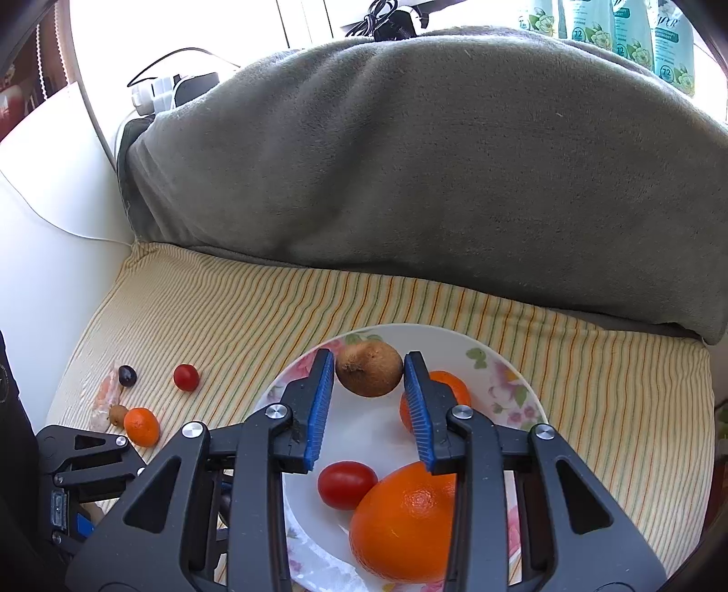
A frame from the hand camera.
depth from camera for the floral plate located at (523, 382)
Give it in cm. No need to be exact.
14 cm.
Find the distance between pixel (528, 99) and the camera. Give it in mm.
101 mm.
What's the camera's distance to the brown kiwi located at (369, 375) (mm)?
107 mm.
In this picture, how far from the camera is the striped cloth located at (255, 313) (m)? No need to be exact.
0.25 m.
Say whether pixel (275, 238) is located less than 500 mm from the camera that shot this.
Yep.
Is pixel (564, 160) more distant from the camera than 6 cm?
Yep.
